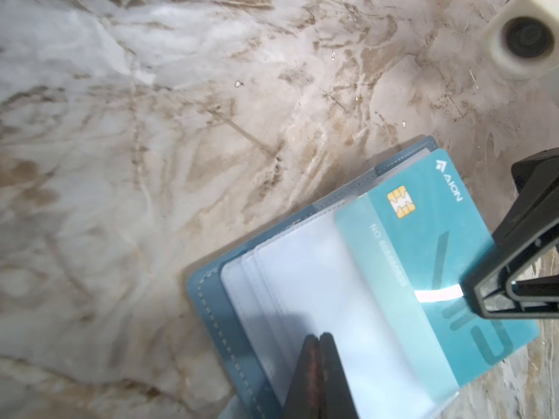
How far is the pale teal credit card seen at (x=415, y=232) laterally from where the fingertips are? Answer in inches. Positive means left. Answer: -1.5
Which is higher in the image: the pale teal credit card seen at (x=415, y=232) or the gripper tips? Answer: the pale teal credit card seen at (x=415, y=232)
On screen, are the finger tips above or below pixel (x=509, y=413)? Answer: above
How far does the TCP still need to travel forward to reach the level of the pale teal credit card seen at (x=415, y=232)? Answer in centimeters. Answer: 2.6
